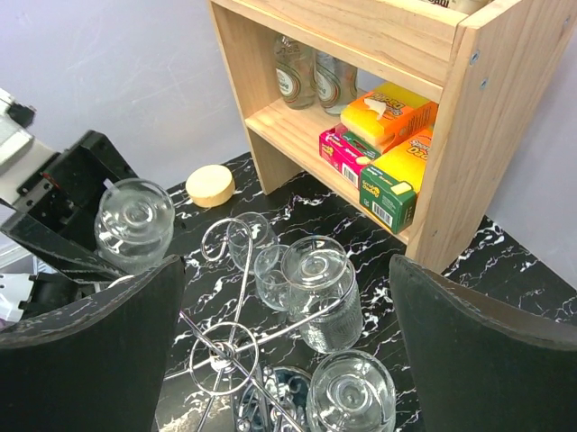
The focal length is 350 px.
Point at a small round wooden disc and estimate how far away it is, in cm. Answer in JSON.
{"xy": [210, 184], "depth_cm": 80.4}
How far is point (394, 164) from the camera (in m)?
0.434
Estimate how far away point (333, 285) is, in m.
0.287
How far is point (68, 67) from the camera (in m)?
0.641
